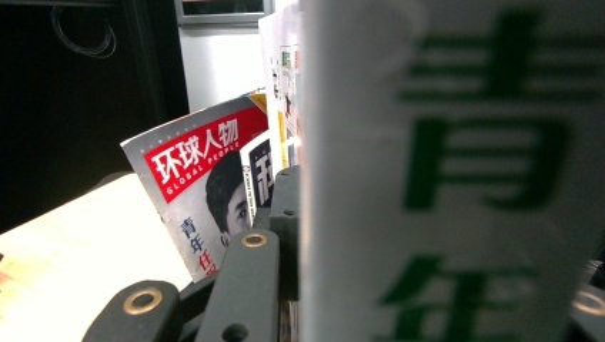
Query: Check whether the distance from the camera to point (117, 207) is below 52 cm. (Y/N)
Result: N
Query: Straight-line distance, point (54, 200) to point (99, 47)? Use cm. Digits only.
Result: 77.5
Query: What's the distance from my viewpoint to point (54, 200)? Use cm. Digits only.
Result: 150.7
Query: Which one's nearer, point (99, 47) or point (214, 161)?
Result: point (214, 161)
Query: Which lies at a shorter distance from the camera: point (129, 254) or point (40, 194)?
Result: point (129, 254)
Query: Estimate the real-world distance between point (166, 161) and point (117, 207). Use cm. Digits only.
Result: 47.5
Query: Say how far point (214, 161) is from point (129, 254). Use cm. Digits only.
Result: 31.2
Query: Where along the depth axis is point (166, 161), counting from the camera? Use cm. Digits only.
Result: 28.2
